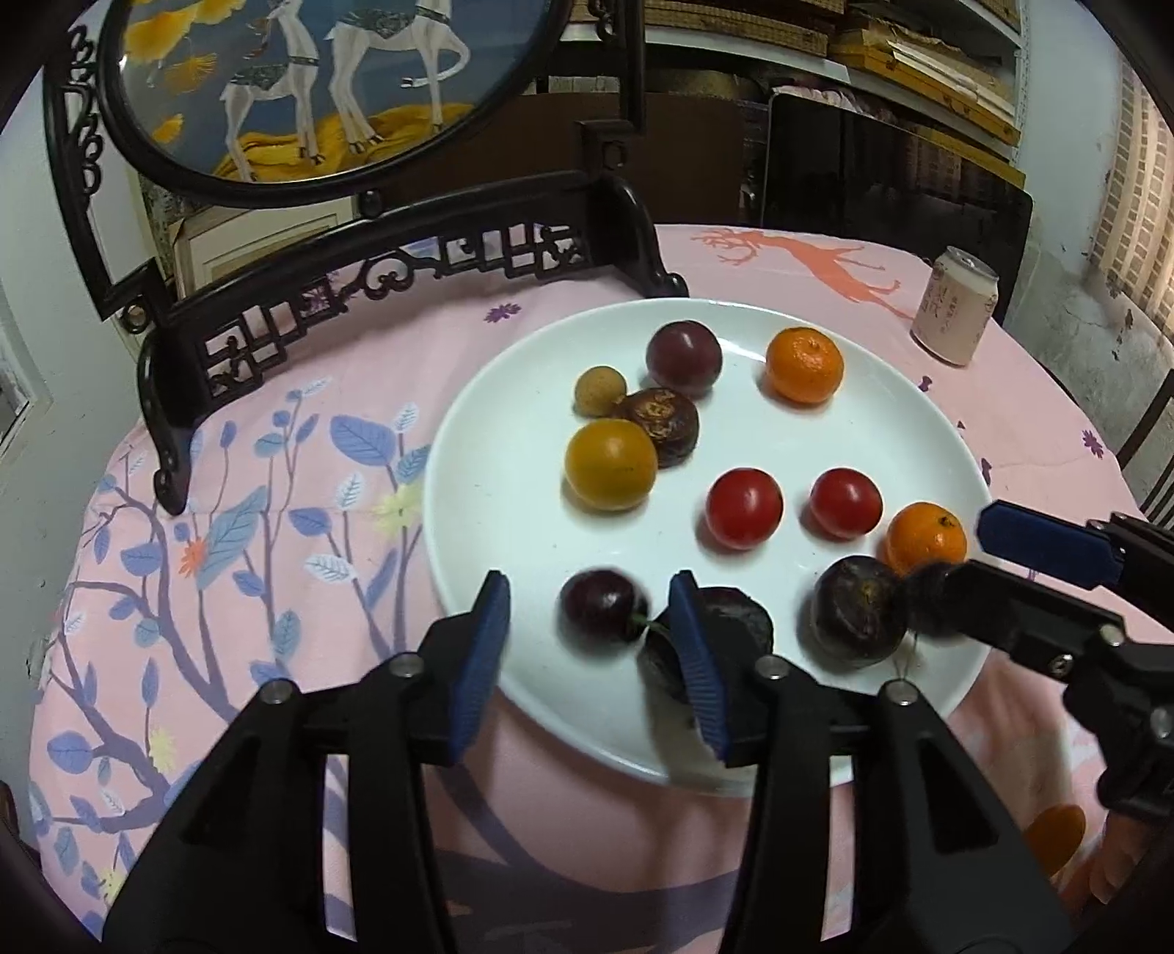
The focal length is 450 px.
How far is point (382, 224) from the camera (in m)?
0.235
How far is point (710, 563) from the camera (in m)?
0.172
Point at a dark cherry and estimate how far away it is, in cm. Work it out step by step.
Position in the image: (601, 604)
Edges: (559, 605), (648, 605)
Apparent span = 648 - 559 = 89 px
Real span: about 2.7 cm
Distance from the camera = focal length * real span / apparent span = 450 * 2.7 / 89 = 13.7 cm
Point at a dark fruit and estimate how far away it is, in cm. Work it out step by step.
Position in the image: (682, 356)
Edges: (649, 341), (721, 370)
Apparent span = sqrt((721 - 649)^2 + (370 - 341)^2) = 78 px
Real span: about 4.0 cm
Distance from the camera = focal length * real span / apparent span = 450 * 4.0 / 78 = 23.1 cm
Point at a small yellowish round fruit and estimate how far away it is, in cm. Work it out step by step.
Position in the image: (609, 461)
Edges: (564, 465), (657, 465)
Apparent span = 657 - 564 = 93 px
Real span: about 3.6 cm
Distance from the camera = focal length * real span / apparent span = 450 * 3.6 / 93 = 17.4 cm
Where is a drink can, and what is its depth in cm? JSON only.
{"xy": [952, 323], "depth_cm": 26.3}
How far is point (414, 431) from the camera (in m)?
0.227
